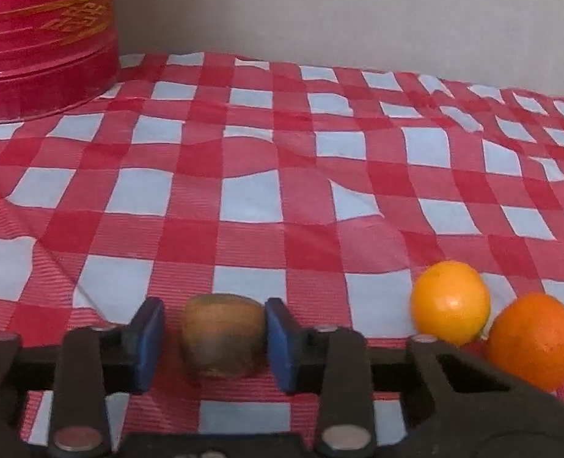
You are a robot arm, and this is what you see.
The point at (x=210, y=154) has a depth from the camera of 9.8 inches.
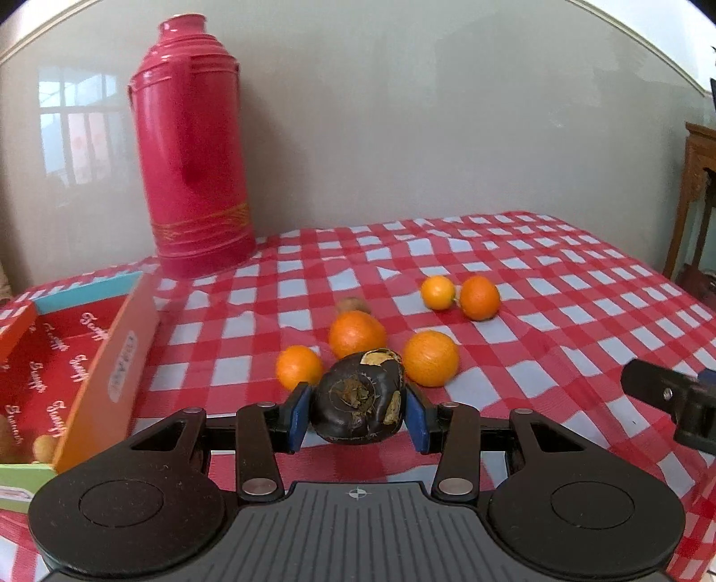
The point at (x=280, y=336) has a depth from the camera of 11.0 inches.
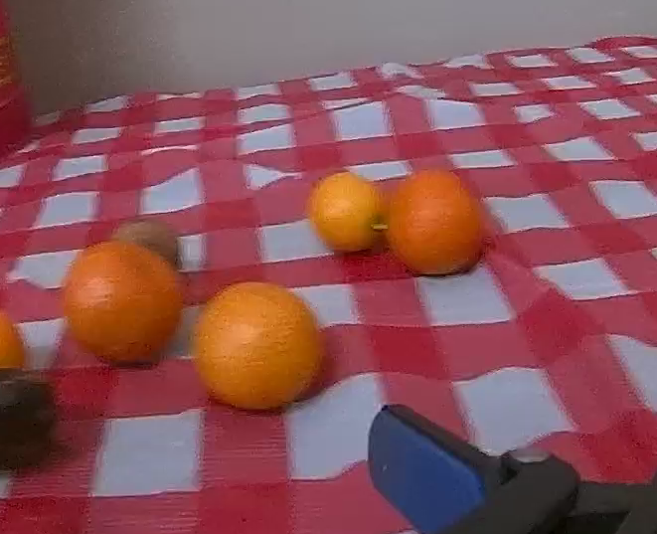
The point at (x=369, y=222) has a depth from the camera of 11.4 inches.
